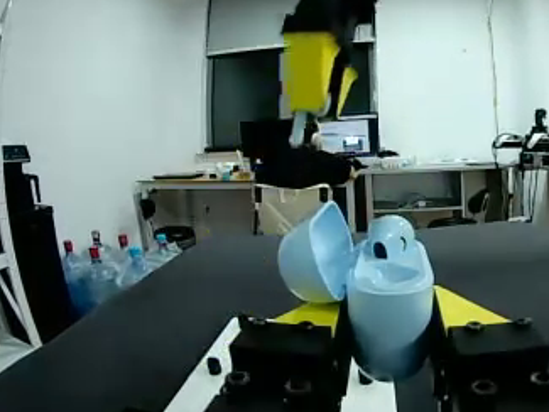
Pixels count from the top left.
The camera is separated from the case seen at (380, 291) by 9 cm.
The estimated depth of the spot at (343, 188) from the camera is 213 cm.
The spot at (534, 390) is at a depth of 6 cm.
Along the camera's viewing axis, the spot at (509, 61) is 232 cm out.
